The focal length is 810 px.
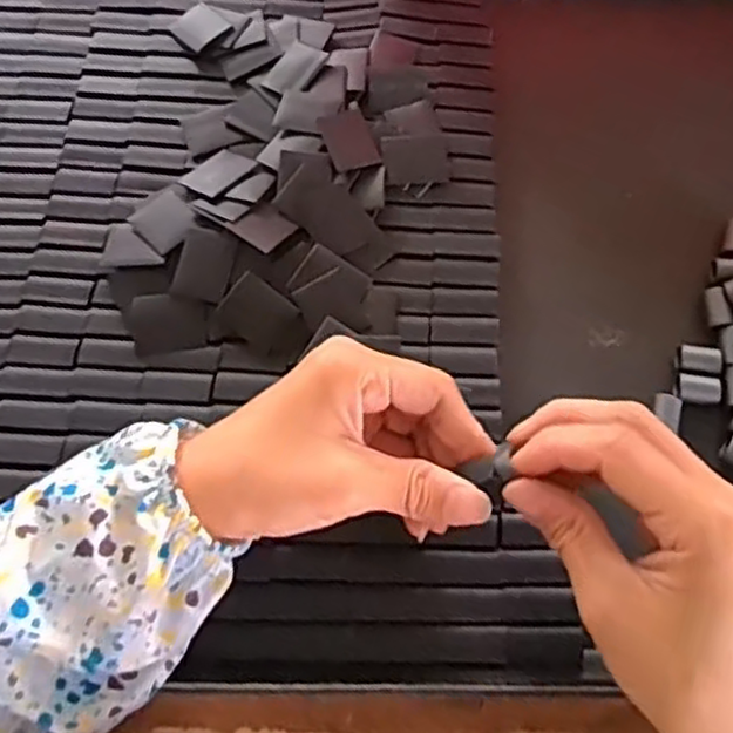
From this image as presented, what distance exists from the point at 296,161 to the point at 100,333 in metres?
0.124

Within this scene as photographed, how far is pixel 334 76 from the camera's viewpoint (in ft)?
1.400

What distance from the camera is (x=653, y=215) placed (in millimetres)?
424

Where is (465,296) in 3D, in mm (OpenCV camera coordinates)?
(51, -37, 400)

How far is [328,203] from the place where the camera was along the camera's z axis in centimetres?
40.2

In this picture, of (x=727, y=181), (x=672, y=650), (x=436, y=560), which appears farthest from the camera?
(x=727, y=181)

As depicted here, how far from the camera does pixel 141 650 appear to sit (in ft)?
1.091

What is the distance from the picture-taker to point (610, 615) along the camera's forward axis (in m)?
0.295

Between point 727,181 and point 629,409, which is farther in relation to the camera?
point 727,181

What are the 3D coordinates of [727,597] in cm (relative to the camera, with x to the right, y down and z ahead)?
(12.3, 7.5, 27.8)

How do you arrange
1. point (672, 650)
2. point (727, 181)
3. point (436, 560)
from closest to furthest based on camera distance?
point (672, 650), point (436, 560), point (727, 181)

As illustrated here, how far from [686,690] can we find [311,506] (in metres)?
0.141

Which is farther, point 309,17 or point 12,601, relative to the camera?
point 309,17

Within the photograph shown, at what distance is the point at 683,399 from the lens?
38.3cm

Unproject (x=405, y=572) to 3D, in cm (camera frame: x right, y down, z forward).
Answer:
(2.0, 8.4, 36.9)

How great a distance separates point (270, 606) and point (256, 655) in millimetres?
18

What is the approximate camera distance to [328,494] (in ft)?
1.035

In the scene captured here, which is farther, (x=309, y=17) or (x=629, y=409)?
(x=309, y=17)

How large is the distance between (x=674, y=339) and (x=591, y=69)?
16.7 cm

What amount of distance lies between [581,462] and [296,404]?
108 millimetres

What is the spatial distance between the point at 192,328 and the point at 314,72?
0.153 metres

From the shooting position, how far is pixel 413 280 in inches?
15.79

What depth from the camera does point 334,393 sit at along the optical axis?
0.321 meters
